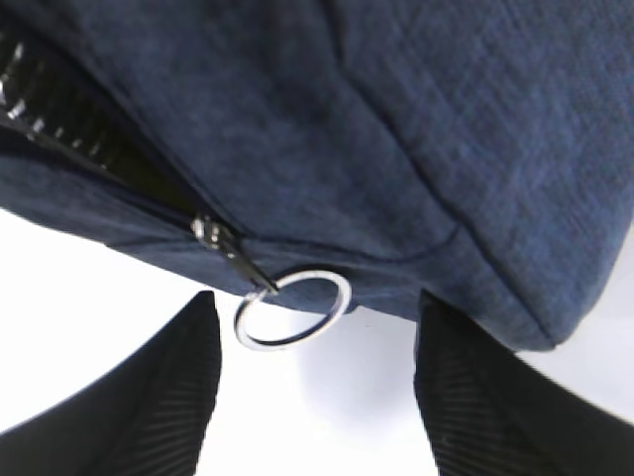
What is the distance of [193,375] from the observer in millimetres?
97

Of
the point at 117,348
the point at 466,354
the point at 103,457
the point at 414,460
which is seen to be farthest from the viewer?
the point at 117,348

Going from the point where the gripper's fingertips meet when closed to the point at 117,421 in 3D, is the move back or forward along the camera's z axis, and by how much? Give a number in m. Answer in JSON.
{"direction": "back", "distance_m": 0.054}

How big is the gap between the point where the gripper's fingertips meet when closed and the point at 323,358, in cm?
9.5

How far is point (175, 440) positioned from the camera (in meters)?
0.086

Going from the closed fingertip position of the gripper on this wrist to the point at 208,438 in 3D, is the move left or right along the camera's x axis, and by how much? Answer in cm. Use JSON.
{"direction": "left", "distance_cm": 5.1}

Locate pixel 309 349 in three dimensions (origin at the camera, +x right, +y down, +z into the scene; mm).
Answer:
(-4, 57, 215)

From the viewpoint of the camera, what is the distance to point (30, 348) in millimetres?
333

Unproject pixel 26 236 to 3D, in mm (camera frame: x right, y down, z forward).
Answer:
(-227, 13, 379)

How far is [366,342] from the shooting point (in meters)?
0.201

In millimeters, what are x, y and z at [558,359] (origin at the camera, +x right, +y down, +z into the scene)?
(79, 46, 162)

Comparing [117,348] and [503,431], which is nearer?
[503,431]

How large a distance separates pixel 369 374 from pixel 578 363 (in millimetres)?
75

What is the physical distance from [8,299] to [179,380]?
0.349 meters

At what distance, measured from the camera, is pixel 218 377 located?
11.6 cm

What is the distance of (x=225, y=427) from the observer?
0.226m

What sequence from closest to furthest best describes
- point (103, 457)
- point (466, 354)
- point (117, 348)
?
point (103, 457)
point (466, 354)
point (117, 348)

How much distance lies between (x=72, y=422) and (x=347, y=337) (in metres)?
0.148

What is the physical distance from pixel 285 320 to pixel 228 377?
0.135ft

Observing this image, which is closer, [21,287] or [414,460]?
[414,460]

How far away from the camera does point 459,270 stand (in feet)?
0.334

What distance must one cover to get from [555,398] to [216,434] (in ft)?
0.623

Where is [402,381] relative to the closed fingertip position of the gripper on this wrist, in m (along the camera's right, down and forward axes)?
(0.033, 0.037, 0.067)

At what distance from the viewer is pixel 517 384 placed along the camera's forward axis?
7.8 centimetres

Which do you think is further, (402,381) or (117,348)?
(117,348)

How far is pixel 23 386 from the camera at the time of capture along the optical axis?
32.4cm

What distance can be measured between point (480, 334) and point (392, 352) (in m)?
0.104
